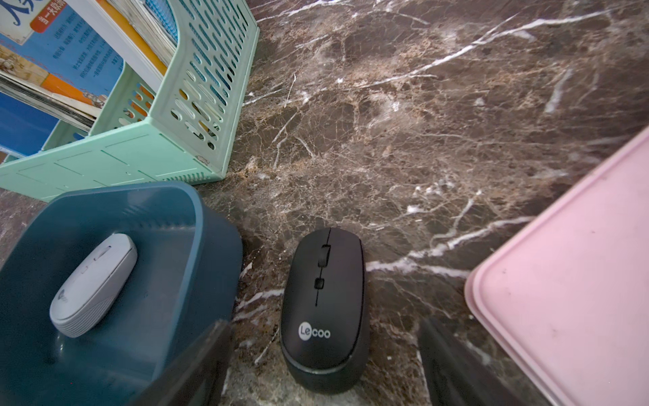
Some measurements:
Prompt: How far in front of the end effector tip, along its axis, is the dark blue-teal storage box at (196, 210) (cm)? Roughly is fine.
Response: 8cm along the approach axis.

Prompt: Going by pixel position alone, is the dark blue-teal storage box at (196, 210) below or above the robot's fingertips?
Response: In the 2D image, the dark blue-teal storage box at (196, 210) is above the robot's fingertips.

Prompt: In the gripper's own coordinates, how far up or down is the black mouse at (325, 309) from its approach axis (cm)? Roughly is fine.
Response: It's 3cm down in the gripper's frame.

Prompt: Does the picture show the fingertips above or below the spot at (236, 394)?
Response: In the picture, the fingertips are above the spot at (236, 394).

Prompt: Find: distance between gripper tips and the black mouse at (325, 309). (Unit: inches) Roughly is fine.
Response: 2in from the fingertips.

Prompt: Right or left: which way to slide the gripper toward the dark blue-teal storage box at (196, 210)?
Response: Left.

